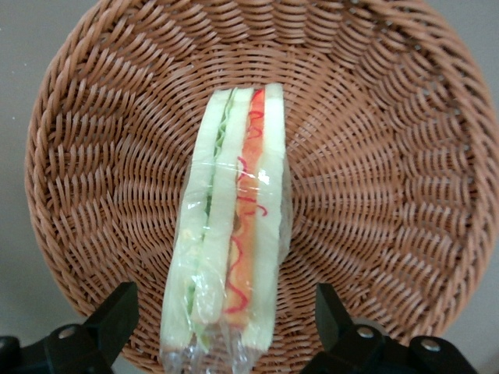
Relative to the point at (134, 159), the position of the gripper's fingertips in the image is lower.
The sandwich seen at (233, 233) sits 4 cm from the gripper's fingertips.
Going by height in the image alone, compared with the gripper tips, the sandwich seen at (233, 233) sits higher.
